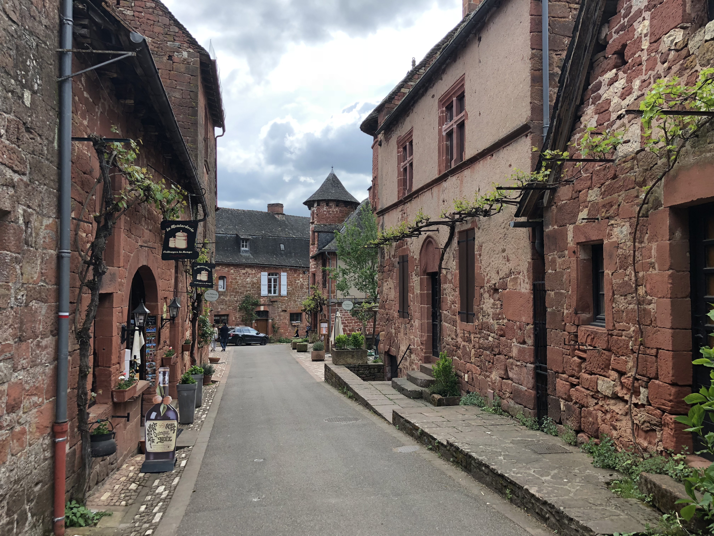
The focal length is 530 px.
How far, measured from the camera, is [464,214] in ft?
30.9

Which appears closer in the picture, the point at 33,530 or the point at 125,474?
the point at 33,530

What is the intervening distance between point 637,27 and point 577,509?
4.62 meters

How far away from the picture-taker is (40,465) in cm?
427

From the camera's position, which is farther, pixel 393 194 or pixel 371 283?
pixel 371 283

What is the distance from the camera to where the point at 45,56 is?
14.2 ft

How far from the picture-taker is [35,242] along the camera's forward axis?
4.22 metres

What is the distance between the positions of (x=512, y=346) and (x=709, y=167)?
4.39m

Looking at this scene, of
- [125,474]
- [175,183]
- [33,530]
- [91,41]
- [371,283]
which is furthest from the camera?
[371,283]

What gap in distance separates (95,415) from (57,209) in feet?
7.21

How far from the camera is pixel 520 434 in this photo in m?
7.02

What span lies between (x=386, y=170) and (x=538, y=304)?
8549 millimetres

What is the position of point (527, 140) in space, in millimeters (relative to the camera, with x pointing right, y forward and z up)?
(2454, 7684, 1838)

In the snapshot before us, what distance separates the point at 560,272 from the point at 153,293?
20.7 ft

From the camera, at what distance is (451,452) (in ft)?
21.7

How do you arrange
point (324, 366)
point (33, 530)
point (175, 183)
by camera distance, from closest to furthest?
point (33, 530)
point (175, 183)
point (324, 366)

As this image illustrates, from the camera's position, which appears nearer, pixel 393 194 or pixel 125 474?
pixel 125 474

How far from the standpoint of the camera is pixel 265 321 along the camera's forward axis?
3975 cm

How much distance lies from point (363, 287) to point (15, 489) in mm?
25162

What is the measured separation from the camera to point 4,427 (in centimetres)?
381

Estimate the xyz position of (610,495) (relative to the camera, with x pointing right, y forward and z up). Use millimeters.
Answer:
(2210, 4641, -1982)

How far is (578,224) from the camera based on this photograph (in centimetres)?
626

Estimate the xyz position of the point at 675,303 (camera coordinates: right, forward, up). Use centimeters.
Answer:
(285, 476, -31)
